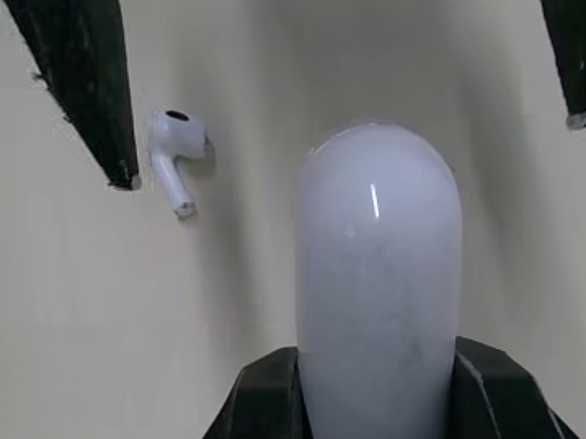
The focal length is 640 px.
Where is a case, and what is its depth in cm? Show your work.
Position in the image: (377, 281)
Edge pixels: (297, 313), (457, 313)
Size in pixels = 457 - 297 = 160 px
Physical size: about 2.0 cm
Distance from the camera = focal length * physical size / size in pixels = 640 * 2.0 / 160 = 8.0 cm
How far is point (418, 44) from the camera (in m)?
0.200
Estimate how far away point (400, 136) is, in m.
0.081
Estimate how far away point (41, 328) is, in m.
0.172
